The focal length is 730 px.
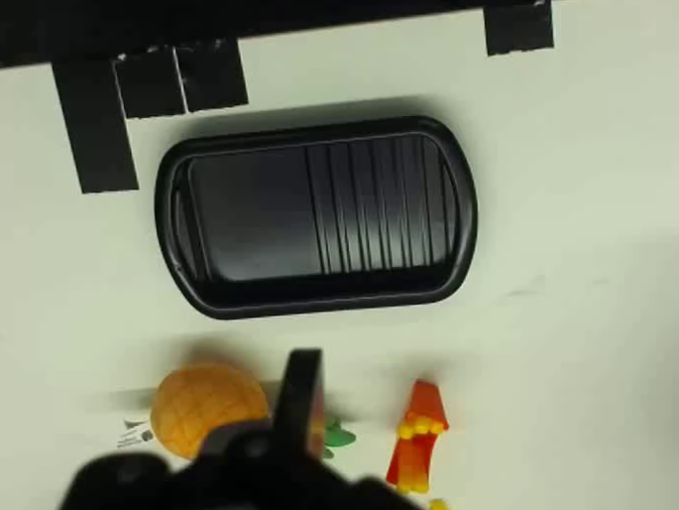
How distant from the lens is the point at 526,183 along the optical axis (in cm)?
57.9

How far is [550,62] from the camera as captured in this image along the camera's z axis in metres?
0.549

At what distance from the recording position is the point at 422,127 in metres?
0.557

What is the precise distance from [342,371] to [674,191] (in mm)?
318

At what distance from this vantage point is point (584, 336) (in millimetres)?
618

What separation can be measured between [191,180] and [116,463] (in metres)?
0.509

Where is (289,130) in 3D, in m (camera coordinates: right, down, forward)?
(-0.038, -0.097, 0.576)

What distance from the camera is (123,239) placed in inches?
25.08

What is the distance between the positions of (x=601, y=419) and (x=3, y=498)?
23.52 inches

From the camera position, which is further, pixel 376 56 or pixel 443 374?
pixel 443 374

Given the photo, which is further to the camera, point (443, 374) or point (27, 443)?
point (27, 443)

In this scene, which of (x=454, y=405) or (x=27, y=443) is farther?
(x=27, y=443)

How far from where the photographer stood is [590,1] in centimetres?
53.2

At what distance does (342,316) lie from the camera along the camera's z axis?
63.6 centimetres

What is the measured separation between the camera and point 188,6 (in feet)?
4.654

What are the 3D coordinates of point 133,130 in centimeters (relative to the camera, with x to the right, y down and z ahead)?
(-16.7, -10.1, 60.4)

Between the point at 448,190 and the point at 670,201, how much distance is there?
178mm

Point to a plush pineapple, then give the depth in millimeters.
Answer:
(206, 407), 606 millimeters
